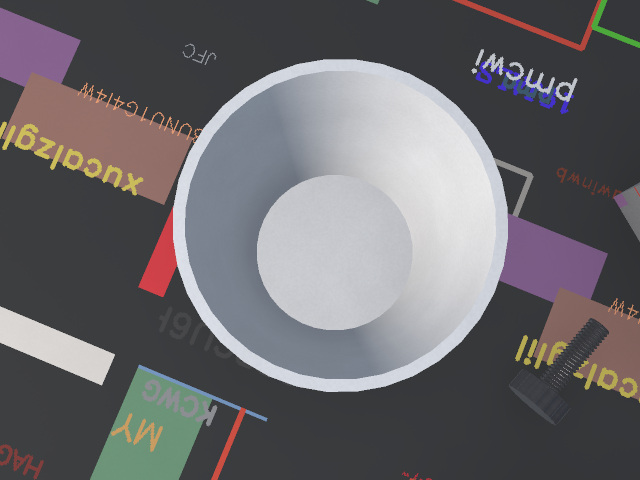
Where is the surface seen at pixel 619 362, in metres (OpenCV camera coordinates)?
(0.099, 0.041, 0.305)

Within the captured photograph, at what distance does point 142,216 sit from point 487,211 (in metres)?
0.128

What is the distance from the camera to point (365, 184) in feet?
1.007

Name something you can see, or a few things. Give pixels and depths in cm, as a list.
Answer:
- bolt (558, 374): 29.2 cm

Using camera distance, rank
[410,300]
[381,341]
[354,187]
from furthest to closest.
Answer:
[354,187]
[410,300]
[381,341]

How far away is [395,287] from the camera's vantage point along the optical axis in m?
0.303

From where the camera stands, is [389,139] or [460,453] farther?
[460,453]

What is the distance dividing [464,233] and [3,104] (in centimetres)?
16.6

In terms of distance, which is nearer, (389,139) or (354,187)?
(389,139)

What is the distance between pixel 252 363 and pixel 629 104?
0.171 meters

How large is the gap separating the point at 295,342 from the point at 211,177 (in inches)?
2.16

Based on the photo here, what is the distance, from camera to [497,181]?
0.227 metres

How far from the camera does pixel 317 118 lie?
0.848ft

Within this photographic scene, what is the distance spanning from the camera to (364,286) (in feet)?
0.995

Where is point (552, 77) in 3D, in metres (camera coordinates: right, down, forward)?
(0.080, -0.056, 0.315)

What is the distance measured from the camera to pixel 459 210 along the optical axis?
0.253 m

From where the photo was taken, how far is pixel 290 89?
23.5cm

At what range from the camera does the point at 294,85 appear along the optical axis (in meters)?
0.234
